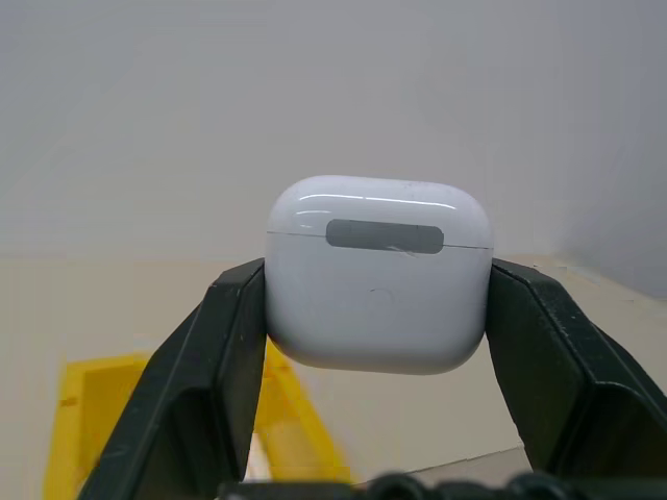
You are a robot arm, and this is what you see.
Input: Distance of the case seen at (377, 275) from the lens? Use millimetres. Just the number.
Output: 87
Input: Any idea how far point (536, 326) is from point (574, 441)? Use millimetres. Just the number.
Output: 18
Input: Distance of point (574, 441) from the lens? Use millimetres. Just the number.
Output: 64
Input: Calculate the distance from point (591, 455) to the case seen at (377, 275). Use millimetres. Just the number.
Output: 47
